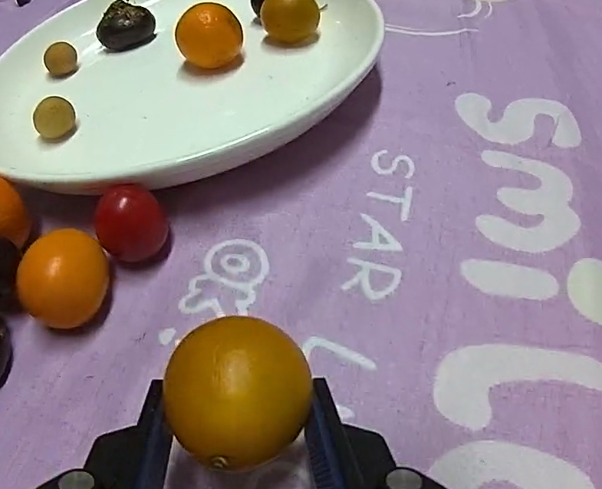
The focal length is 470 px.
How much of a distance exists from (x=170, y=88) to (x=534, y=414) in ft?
0.80

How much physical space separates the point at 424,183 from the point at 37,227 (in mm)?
182

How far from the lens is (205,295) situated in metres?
0.17

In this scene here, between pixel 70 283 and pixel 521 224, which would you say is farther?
pixel 521 224

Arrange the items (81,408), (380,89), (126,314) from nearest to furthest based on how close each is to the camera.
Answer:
(81,408) → (126,314) → (380,89)

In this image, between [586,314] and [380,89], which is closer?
[586,314]

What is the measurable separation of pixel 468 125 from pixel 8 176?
22.4cm

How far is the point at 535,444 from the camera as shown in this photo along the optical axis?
0.424ft

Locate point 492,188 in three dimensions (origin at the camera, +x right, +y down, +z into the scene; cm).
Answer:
(8.7, -2.6, 20.1)

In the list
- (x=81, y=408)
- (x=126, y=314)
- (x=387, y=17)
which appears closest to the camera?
(x=81, y=408)

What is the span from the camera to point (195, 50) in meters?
0.25

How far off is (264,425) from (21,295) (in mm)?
115

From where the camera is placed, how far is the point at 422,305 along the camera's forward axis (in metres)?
0.17

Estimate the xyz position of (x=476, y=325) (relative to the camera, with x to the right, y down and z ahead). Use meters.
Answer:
(0.063, 0.028, 0.159)

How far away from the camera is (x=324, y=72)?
25.2 cm

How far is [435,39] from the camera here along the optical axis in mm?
293

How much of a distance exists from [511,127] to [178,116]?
0.579ft

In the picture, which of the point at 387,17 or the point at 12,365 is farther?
the point at 387,17

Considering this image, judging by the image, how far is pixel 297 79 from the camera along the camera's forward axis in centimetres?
25.1

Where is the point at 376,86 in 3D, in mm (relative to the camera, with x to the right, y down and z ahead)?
(45, -90, 257)

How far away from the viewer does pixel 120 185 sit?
0.17m

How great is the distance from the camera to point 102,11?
31.5 centimetres

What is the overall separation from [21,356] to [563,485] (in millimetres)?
202
